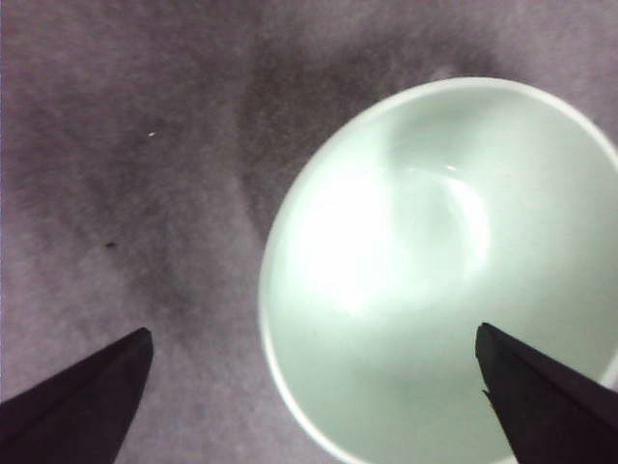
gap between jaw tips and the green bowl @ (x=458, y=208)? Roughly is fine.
It measures 4 in.
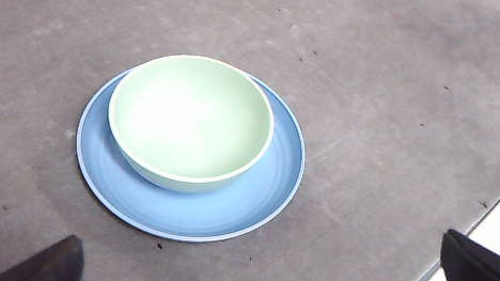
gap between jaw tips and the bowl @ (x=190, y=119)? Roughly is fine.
It measures 14 in.
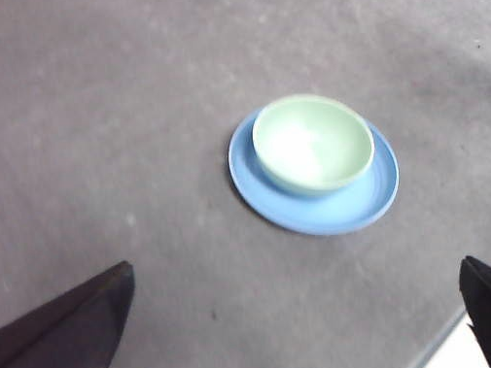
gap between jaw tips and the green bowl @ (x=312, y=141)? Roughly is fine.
It measures 17 in.
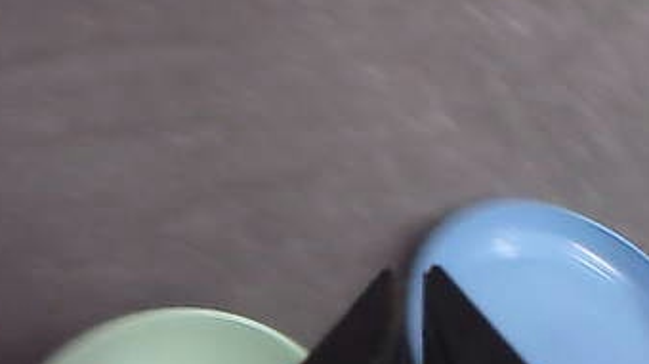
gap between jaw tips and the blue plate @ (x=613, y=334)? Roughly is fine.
It measures 17 in.
